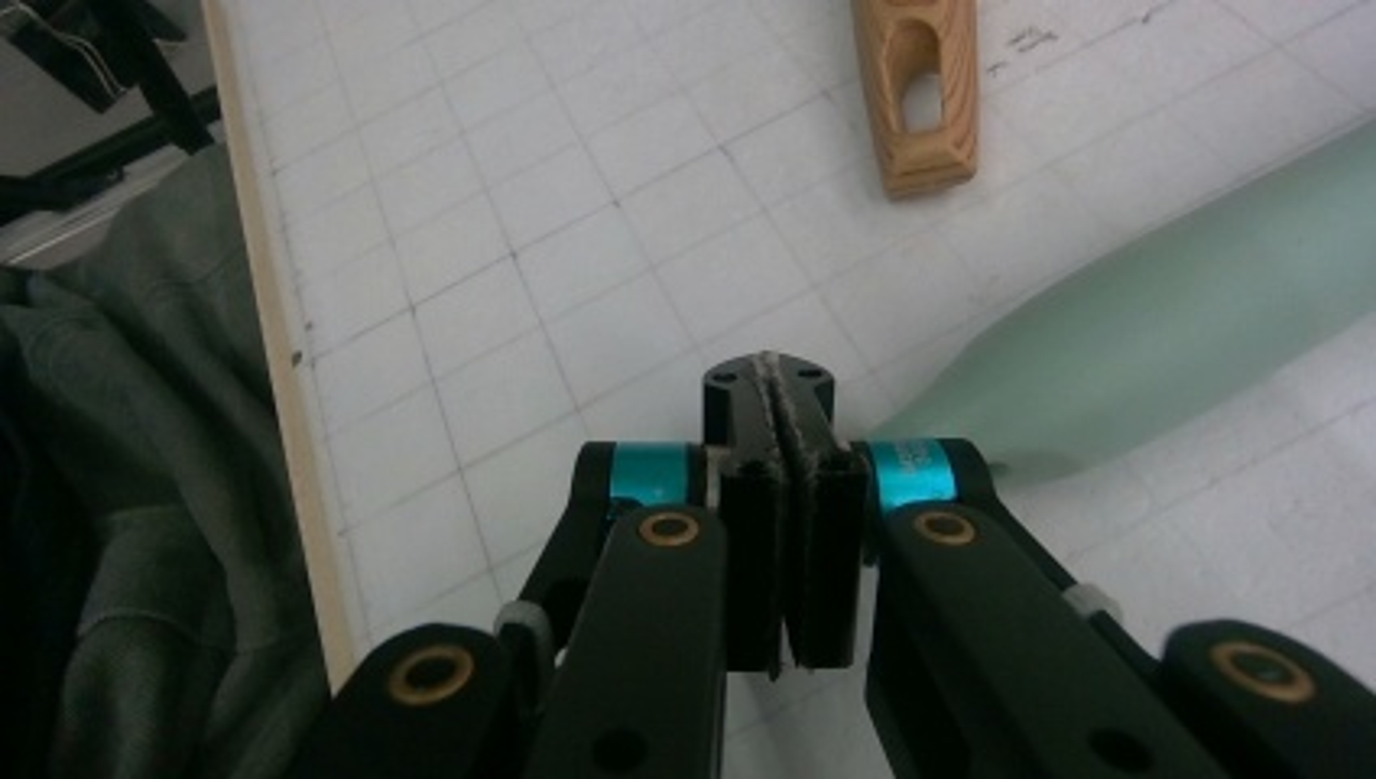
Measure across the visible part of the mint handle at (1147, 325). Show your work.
True span ≈ 2.6 cm
Endpoints: (1111, 253), (1193, 415)
Span in pixels = √((1193 - 1111)² + (415 - 253)²) = 182 px
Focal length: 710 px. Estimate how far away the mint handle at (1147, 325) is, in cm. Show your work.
Depth = focal length × true span / span in pixels = 710 × 2.6 / 182 = 10.1 cm
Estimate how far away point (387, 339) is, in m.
0.142
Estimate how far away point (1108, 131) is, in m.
0.125
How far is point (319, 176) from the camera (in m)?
0.166
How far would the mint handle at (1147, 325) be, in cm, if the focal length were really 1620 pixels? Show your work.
Depth = focal length × true span / span in pixels = 1620 × 2.6 / 182 = 23.1 cm
